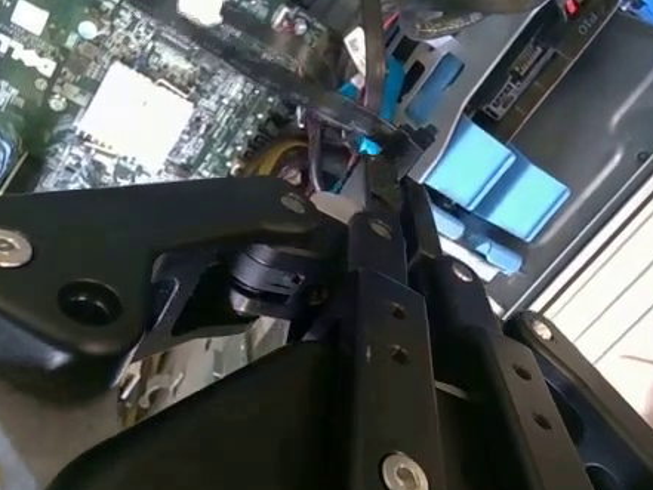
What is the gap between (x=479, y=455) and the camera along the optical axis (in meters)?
0.082

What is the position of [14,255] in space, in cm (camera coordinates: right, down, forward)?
(-3.7, 0.1, 7.2)

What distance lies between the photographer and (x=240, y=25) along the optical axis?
29.3cm

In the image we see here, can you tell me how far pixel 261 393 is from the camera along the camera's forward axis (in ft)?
0.252

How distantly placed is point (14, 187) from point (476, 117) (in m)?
0.240

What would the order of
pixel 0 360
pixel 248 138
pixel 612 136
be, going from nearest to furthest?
pixel 0 360 < pixel 612 136 < pixel 248 138

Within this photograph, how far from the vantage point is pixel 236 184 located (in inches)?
4.24

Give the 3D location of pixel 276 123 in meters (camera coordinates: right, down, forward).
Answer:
(-0.027, -0.067, 0.322)

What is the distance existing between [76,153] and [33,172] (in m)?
0.025

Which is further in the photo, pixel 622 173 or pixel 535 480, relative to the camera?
pixel 622 173

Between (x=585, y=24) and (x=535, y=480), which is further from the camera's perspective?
(x=585, y=24)

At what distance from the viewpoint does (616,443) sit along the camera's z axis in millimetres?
94

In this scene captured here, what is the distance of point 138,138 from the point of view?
1.013 feet

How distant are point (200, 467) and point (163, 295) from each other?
0.037 metres

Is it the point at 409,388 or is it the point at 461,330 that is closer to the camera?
the point at 409,388

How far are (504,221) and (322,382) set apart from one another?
15.0 cm

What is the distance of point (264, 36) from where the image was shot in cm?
29.7

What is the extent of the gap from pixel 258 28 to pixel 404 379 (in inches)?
9.99

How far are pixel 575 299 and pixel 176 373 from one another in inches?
12.39

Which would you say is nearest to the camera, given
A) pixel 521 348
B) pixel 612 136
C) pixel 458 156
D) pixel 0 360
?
pixel 0 360

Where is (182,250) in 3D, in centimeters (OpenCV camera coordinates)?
(-2.1, 0.1, 8.9)

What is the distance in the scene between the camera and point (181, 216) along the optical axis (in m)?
0.093

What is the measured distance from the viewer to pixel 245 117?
1.044ft
